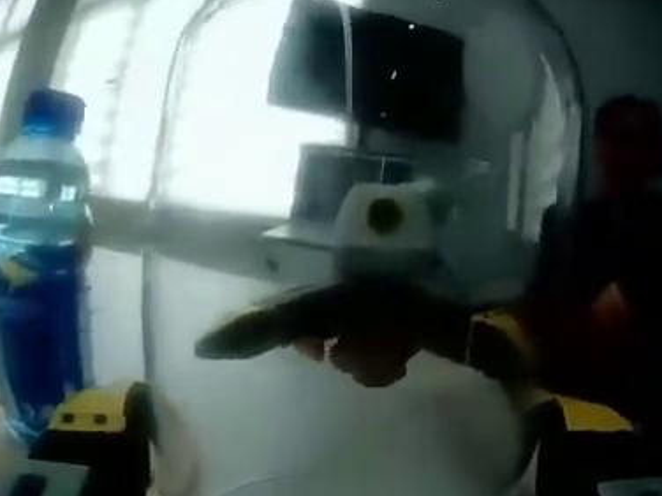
How far is the spot at pixel (39, 136) from where the picture was taken in centimeters? A rough figure will do. Return JSON. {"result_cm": 14}
How far is the spot at pixel (41, 201) from where the picture was taken in centimeters? A rough figure will do. Return JSON. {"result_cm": 14}
How far is the blue Mizone bottle at (36, 266) from where the picture was taken in centimeters? A rough figure will do. Return JSON. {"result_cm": 14}
How far is the spot at pixel (615, 57) from where the picture was taken in centimeters? A rough figure will do. Return JSON. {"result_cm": 104}
How far is the spot at pixel (118, 291) from where the picture was taken in centimeters? A rough figure will do. Return JSON. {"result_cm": 62}
How far is the spot at pixel (94, 139) from where the picture was taken in centimeters? A rough figure will do. Return JSON. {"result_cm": 156}
Between the spot at pixel (636, 51) and the spot at pixel (74, 11), which is at greater depth? Return JSON. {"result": "spot at pixel (74, 11)"}
